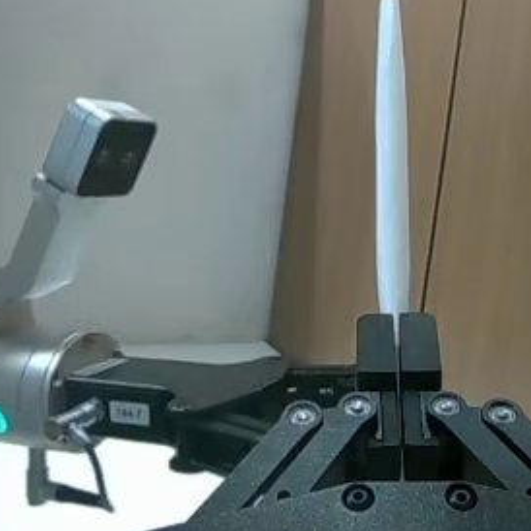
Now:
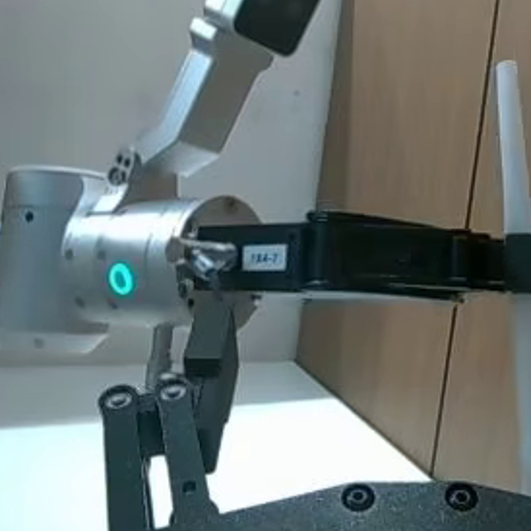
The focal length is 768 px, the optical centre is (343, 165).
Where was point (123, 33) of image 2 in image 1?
[90, 12]
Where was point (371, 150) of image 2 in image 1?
[342, 130]
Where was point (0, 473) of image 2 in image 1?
out of view
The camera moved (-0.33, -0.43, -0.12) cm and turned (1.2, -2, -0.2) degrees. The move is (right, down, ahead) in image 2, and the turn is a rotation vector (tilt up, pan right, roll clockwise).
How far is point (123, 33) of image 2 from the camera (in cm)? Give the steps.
Same point in image 1: (90, 12)
Lens distortion: small
Corrected for the turn = (90, 12) rotated by (-1.2, 2, 0.2) degrees = (121, 29)
Disparity in y = 29 - 33 = -4 px, too small to triangulate
Depth: about 86.0 cm
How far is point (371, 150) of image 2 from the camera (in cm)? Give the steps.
Same point in image 1: (342, 130)
Lens distortion: small
Corrected for the turn = (342, 130) rotated by (-1.2, 2, 0.2) degrees = (369, 146)
Disparity in y = 146 - 150 = -4 px, too small to triangulate
Depth: about 90.0 cm
